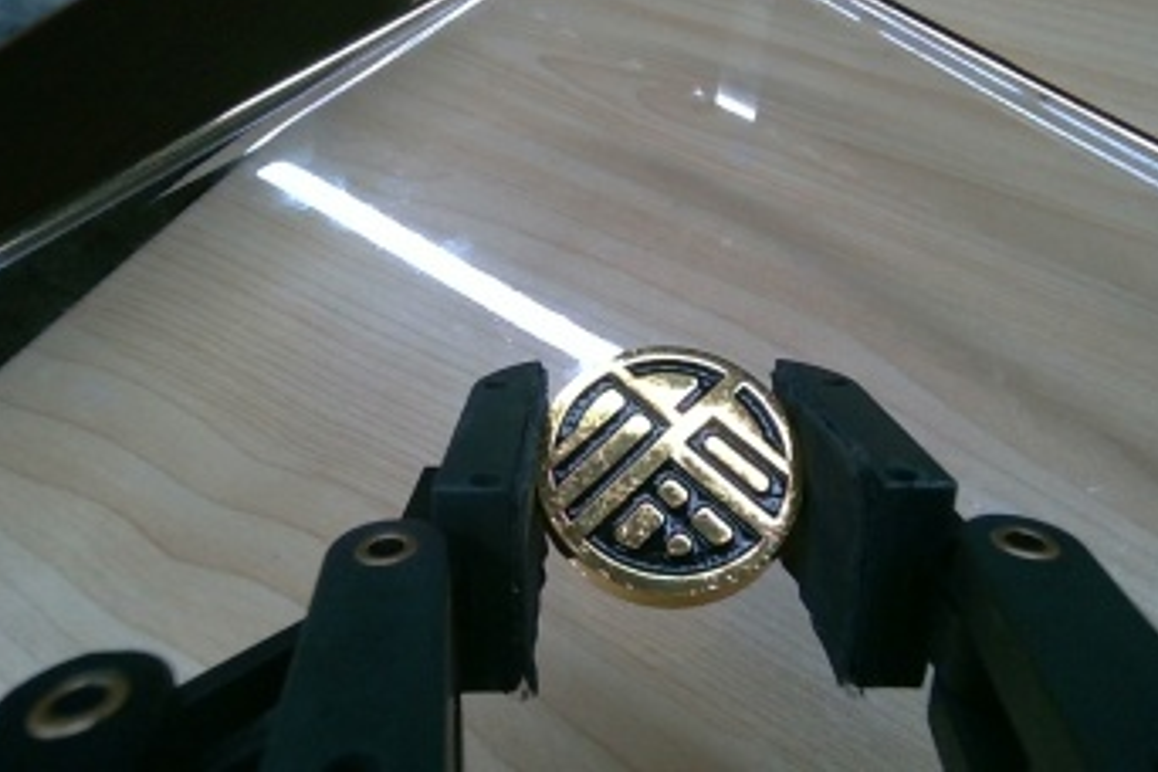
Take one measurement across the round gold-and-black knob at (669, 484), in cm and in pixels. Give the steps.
True size ≈ 3.1 cm
Edges: (657, 351), (680, 604)
Size in pixels = √((680 - 657)² + (604 - 351)²) = 254 px
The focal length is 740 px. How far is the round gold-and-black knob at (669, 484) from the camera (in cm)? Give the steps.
Distance = focal length · true size / size in pixels = 740 · 3.1 / 254 = 9.0 cm
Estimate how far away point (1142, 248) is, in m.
0.197
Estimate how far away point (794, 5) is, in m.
0.262
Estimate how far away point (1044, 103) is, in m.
0.228
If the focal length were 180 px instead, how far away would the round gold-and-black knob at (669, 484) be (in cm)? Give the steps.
Distance = focal length · true size / size in pixels = 180 · 3.1 / 254 = 2.2 cm
